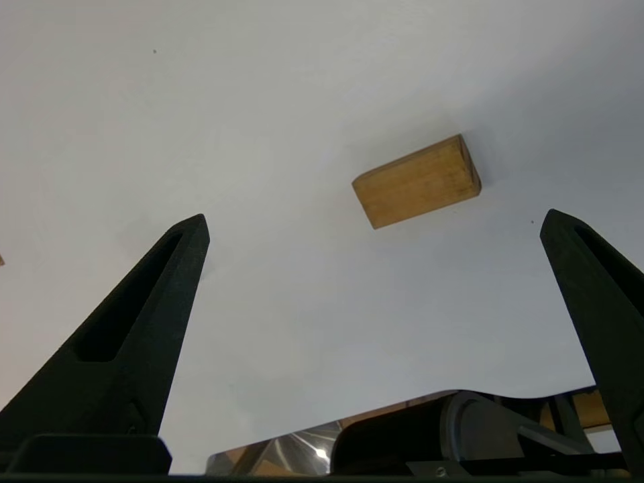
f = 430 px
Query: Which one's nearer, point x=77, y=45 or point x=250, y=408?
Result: point x=77, y=45
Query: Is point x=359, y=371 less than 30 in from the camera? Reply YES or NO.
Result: YES
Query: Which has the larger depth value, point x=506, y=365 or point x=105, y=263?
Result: point x=105, y=263
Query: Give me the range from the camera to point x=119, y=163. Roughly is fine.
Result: approximately 17 in
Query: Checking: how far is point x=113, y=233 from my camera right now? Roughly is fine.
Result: approximately 19 in
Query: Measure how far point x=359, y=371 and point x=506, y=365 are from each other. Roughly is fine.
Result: approximately 5 in
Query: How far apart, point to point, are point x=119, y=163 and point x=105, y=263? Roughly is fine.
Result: approximately 6 in
